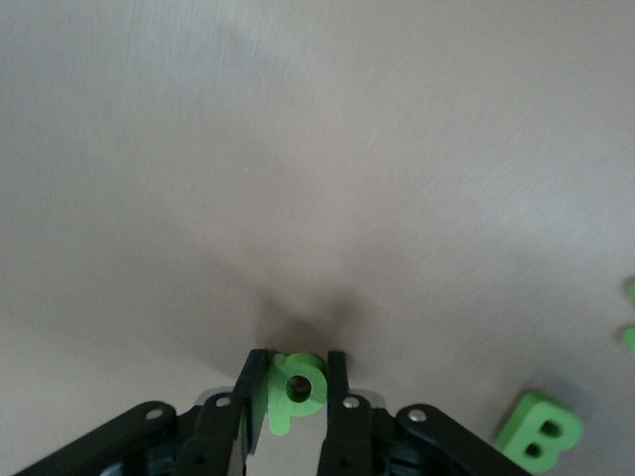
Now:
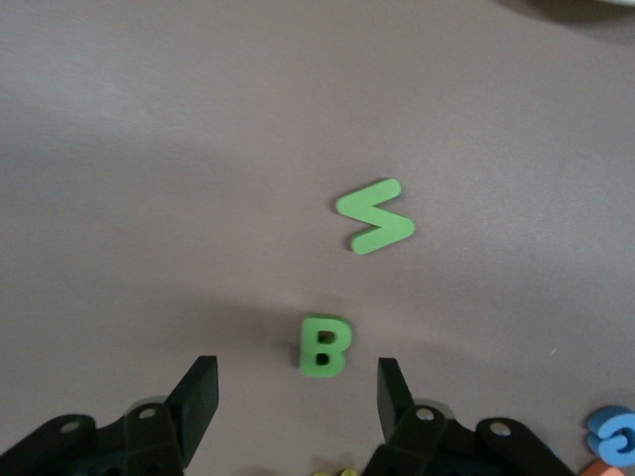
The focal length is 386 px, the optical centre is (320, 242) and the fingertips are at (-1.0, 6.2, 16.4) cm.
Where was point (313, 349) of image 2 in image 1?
[529, 436]
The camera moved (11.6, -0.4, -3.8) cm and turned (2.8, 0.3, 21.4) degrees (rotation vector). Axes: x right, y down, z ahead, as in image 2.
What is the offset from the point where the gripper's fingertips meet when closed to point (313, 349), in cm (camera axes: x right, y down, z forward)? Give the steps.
Same point in image 1: (529, 436)
Lens distortion: small
With the camera's turn undone = (529, 436) rotated by (-2.8, -0.3, -21.4) degrees = (592, 367)
Disparity in x = 592 − 313 = 279 px
Pixels from centre = 592 − 320 = 272 px
Depth = (focal length × move right − pixels from centre × move ahead) ÷ disparity = (386 × 11.6 − 272 × (-3.8)) ÷ 279 = (4477.6 − (-1033.6)) ÷ 279 = 5511.2 ÷ 279 = 19.8 cm
Right of the camera = (x − centre x) × depth ÷ focal length = (313 − 320) × 19.8 ÷ 386 = -0.4 cm
Down from the camera = (y − centre y) × depth ÷ focal length = (349 − 242) × 19.8 ÷ 386 = 5.5 cm
From the fingertips = (right, down, depth) − fingertips = (-0.4, 5.5, 19.8) − (-1.0, 6.2, 16.4) = (0.6, -0.7, 3.4) cm
If I closed now, would that point be between the fingertips? no
